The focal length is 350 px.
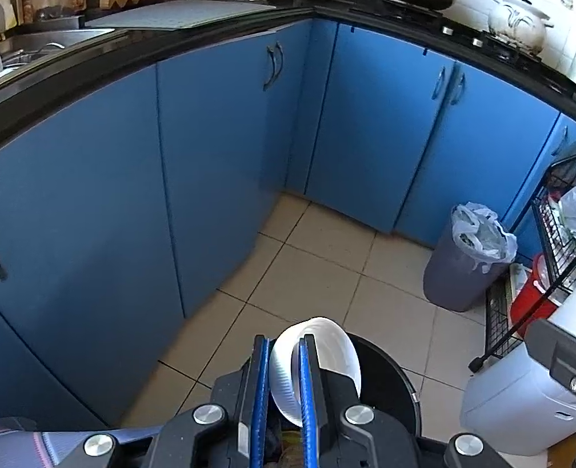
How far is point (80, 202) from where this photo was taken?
1.400ft

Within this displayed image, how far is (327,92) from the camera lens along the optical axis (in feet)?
3.677

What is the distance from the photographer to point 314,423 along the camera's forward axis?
69 millimetres

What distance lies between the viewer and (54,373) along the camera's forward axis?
45.3 centimetres

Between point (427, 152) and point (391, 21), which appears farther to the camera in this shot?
point (427, 152)

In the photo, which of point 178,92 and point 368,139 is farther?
point 368,139

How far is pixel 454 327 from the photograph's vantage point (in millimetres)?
1103

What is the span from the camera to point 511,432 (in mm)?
703

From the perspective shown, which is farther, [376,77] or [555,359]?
[376,77]

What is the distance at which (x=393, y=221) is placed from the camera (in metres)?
1.309

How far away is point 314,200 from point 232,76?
2.683ft

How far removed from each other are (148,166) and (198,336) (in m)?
0.575

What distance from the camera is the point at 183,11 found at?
0.608m

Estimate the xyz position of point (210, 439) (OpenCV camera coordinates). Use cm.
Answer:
(-1.7, 4.4, 6.5)

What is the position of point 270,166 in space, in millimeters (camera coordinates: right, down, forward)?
(-57, -216, 1114)

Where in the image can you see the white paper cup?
(339, 357)

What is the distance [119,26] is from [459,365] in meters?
1.271

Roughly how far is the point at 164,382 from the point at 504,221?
4.030 feet
